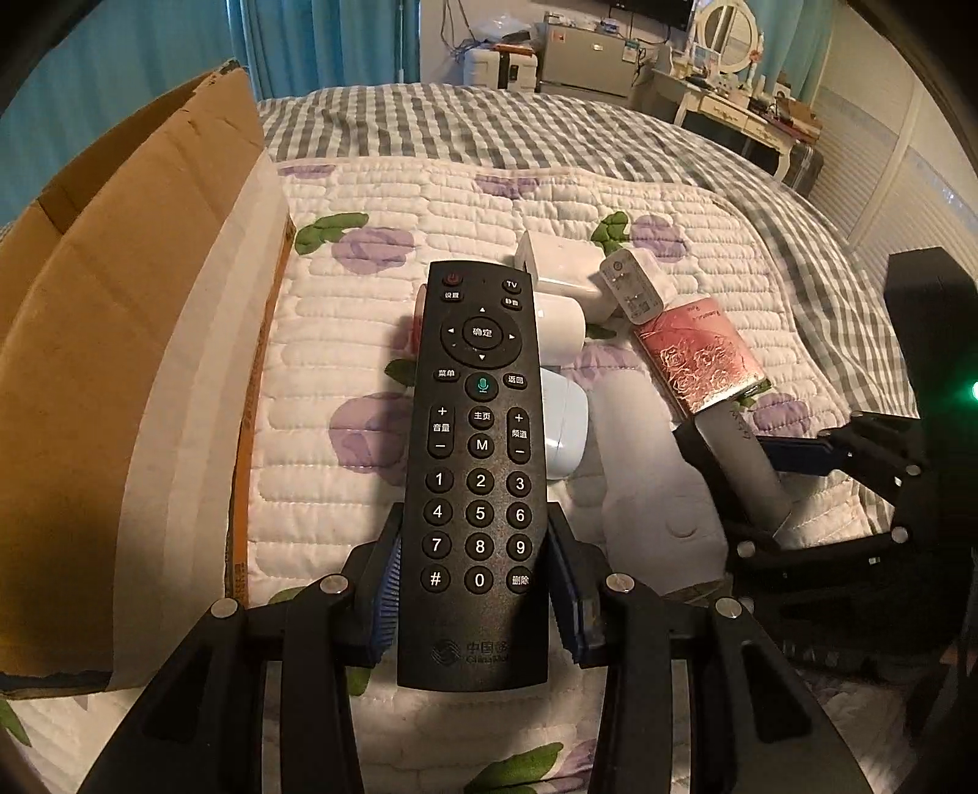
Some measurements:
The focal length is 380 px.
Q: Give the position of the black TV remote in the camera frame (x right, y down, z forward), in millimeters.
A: [2, 13, 107]
